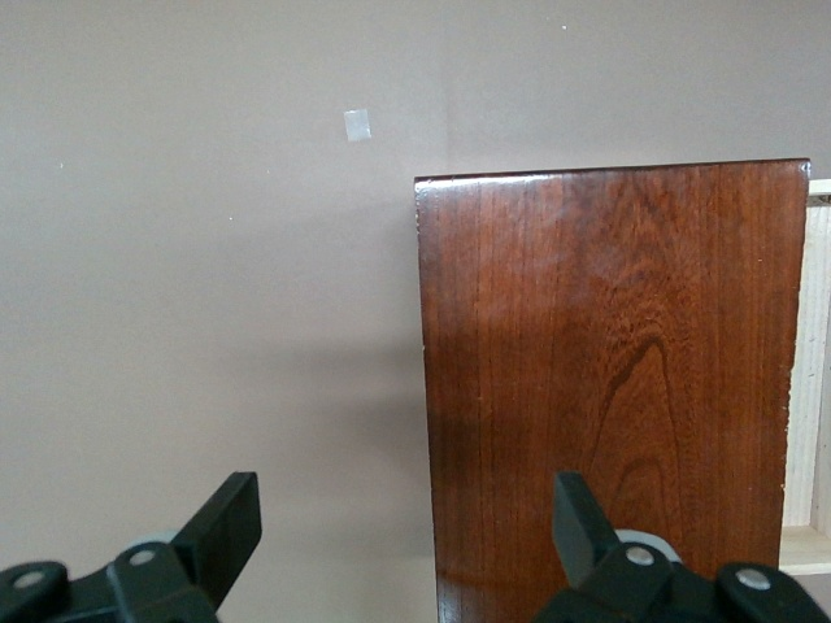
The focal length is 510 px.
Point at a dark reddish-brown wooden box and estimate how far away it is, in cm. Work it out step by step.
Pixel: (609, 377)
Edges: (426, 402), (789, 384)
Size in the image = sqrt((789 - 426)^2 + (402 - 384)^2) = 363 px
Physical size ≈ 25.2 cm
Depth = focal length * physical size / size in the image = 510 * 25.2 / 363 = 35.4 cm
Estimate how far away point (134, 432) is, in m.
0.579
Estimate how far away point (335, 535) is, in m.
0.601
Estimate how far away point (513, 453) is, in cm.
35.2
